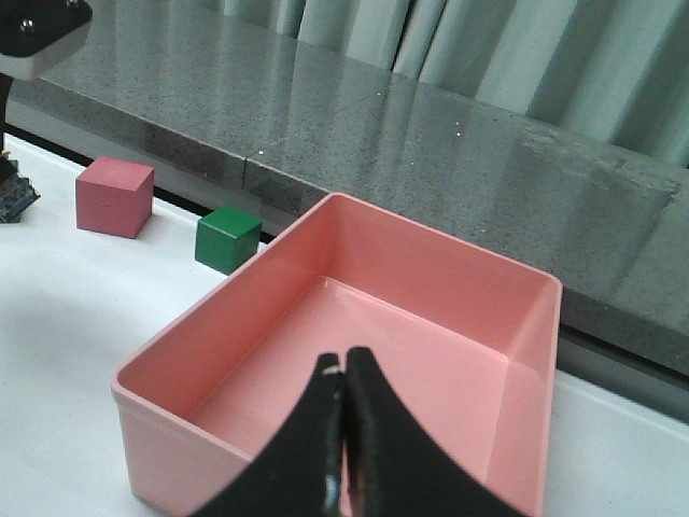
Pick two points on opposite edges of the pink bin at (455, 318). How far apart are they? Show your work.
Real size ~ 29.6 cm
Edge pixels: (134, 354), (554, 354)
Size in the image = 554 - 134 = 420 px
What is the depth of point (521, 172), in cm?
76.4
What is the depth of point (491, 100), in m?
1.110
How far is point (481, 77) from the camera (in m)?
1.124
